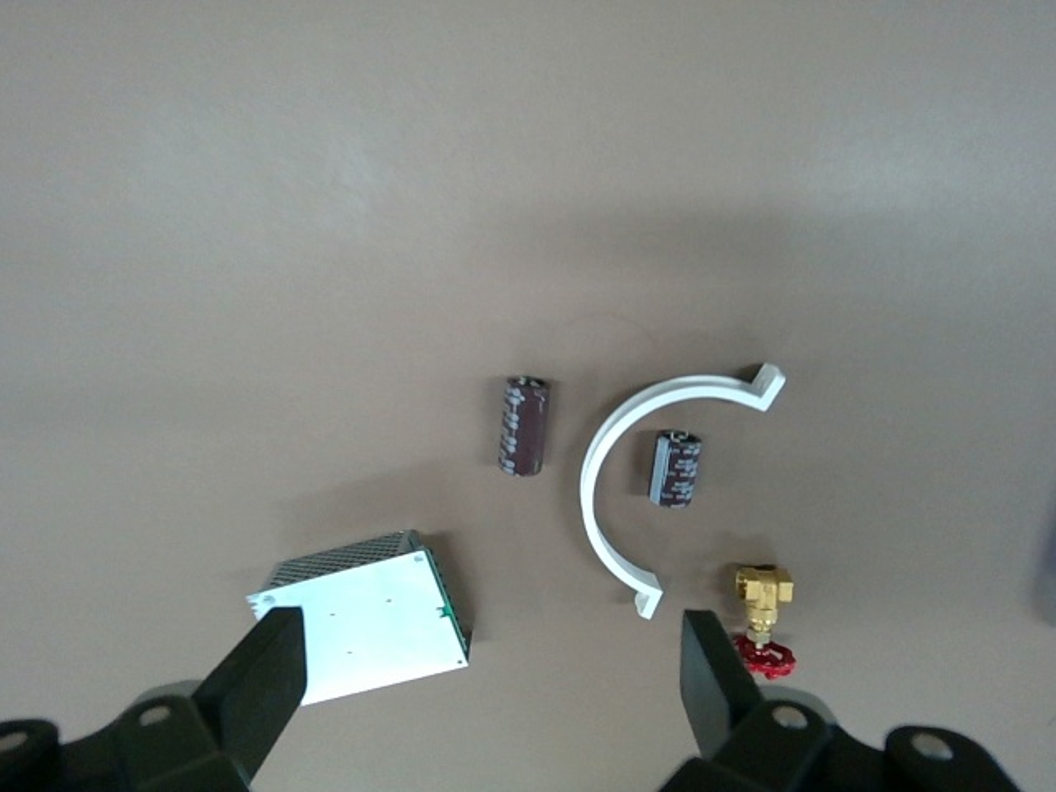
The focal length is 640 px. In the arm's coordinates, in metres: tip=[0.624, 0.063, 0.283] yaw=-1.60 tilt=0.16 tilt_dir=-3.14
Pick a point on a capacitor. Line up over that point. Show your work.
Capacitor: at (525, 405)
Spot straight below the gripper: (514, 402)
Offset right in the image ~ 0.007 m
Offset up in the image ~ -0.002 m
Image right, in the arm's axes = (cos(yaw), sin(yaw)) = (cos(-1.60), sin(-1.60)) = (-0.029, -1.000)
Image up, in the arm's axes = (-sin(yaw), cos(yaw)) = (1.000, -0.029)
Move = offset right * image right + offset up * image up = 0.007 * (-0.029, -1.000) + (-0.002) * (1.000, -0.029) = (-0.002, -0.007) m
Goal = tip + move = (0.624, 0.063) + (-0.002, -0.007) = (0.622, 0.056) m
Length of the move = sqrt((-0.002)**2 + (-0.007)**2) = 0.007 m
Lined up to begin with (within 0.02 m)? 0.007 < 0.02, so yes
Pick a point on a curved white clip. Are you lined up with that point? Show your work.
Curved white clip: at (756, 395)
Spot straight below the gripper: (514, 402)
Offset right in the image ~ 0.158 m
Offset up in the image ~ 0.001 m
Image right, in the arm's axes = (cos(yaw), sin(yaw)) = (cos(-1.60), sin(-1.60)) = (-0.029, -1.000)
Image up, in the arm's axes = (-sin(yaw), cos(yaw)) = (1.000, -0.029)
Move = offset right * image right + offset up * image up = 0.158 * (-0.029, -1.000) + 0.001 * (1.000, -0.029) = (-0.004, -0.158) m
Goal = tip + move = (0.624, 0.063) + (-0.004, -0.158) = (0.620, -0.095) m
Length of the move = sqrt((-0.004)**2 + (-0.158)**2) = 0.158 m
Lined up (within 0.02 m)? 0.158 >= 0.02, so no
